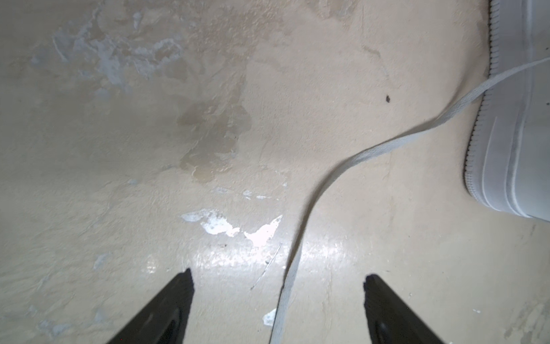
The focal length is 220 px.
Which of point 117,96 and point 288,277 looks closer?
point 117,96

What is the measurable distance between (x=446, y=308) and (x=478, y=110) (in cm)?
20.2

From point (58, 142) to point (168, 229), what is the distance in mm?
80

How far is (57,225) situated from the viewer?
0.461 ft

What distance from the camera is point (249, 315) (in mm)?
187

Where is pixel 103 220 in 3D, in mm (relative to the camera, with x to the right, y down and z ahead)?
(-110, 29, 147)

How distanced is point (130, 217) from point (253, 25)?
0.147m

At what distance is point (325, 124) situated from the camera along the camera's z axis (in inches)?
6.99

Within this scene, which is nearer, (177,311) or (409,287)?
(177,311)

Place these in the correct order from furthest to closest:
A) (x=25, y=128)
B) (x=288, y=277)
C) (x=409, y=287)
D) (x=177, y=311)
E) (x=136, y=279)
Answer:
1. (x=409, y=287)
2. (x=288, y=277)
3. (x=136, y=279)
4. (x=25, y=128)
5. (x=177, y=311)

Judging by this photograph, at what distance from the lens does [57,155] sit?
0.440 feet

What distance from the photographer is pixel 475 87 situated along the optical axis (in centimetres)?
19.5

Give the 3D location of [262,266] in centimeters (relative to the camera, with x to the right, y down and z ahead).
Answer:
(-1.0, 7.0, 18.3)

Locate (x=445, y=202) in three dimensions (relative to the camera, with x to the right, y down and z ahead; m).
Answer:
(0.173, 0.028, 0.228)

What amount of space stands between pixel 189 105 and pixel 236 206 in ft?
0.244

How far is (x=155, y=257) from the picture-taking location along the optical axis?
0.523 ft

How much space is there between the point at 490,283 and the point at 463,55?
0.812ft

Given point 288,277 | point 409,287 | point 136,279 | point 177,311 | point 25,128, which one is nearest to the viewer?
point 177,311

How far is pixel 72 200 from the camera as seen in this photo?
0.459 feet

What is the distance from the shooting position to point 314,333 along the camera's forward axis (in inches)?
8.20

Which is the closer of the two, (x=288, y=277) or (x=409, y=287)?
(x=288, y=277)

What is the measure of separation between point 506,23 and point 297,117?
0.210 m

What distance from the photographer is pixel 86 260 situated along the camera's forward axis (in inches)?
5.83
